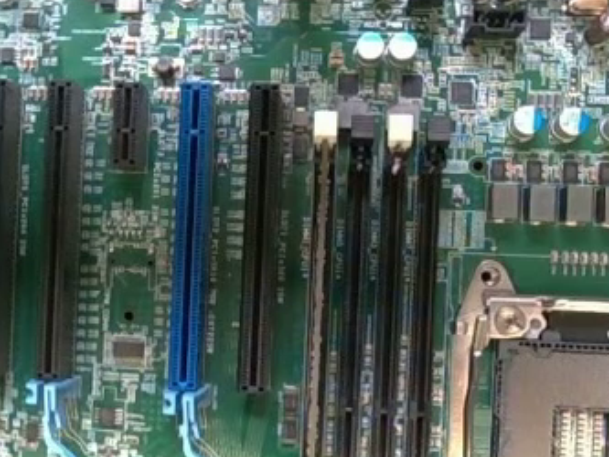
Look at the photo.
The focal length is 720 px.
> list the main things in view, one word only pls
Motherboard
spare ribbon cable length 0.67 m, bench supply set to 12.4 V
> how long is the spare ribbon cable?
0.67 m
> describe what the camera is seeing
It's a close-up from above of a green circuit board with long vertical slots, chips, capacitors and part of a metal-framed socket.
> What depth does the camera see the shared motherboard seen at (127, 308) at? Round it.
9 in
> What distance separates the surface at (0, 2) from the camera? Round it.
9 in
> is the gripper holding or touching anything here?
No gripper is visible in the photo, so nothing is seen being held or touched.
